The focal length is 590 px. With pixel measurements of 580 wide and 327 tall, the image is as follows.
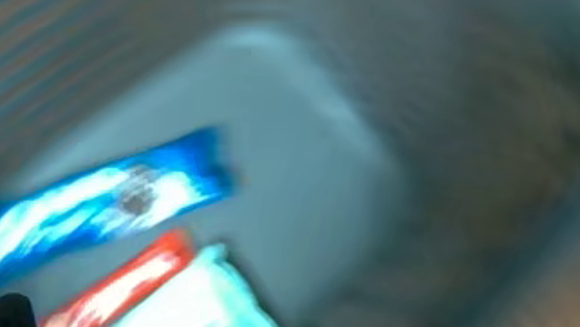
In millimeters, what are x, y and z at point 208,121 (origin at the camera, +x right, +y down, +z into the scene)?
(-66, -34, 480)

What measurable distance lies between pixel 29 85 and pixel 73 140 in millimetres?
88

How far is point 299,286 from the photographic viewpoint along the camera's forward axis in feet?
1.468

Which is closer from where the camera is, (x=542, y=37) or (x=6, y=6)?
(x=542, y=37)

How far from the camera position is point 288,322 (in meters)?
0.440

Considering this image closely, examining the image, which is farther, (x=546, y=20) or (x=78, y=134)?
(x=78, y=134)

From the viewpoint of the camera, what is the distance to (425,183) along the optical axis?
449 millimetres

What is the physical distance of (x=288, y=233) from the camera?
457 millimetres

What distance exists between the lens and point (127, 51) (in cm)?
42.7

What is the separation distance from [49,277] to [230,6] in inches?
9.67

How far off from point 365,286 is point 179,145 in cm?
17.8

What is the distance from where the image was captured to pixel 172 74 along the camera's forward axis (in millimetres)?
487

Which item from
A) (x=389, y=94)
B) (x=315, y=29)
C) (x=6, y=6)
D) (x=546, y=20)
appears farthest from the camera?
(x=315, y=29)

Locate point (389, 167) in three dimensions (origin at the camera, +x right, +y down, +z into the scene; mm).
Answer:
(81, 2, 474)

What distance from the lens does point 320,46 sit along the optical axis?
0.467 meters

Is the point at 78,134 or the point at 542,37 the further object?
the point at 78,134

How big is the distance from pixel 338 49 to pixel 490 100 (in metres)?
0.148

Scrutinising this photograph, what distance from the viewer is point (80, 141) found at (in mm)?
469

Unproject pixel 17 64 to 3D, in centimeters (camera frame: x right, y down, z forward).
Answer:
(-16.6, -6.1, 36.0)

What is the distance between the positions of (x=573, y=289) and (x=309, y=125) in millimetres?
261

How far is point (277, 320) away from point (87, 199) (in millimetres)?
164

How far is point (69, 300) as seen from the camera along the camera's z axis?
43.9 centimetres

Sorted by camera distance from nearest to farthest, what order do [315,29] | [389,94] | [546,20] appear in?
1. [546,20]
2. [389,94]
3. [315,29]
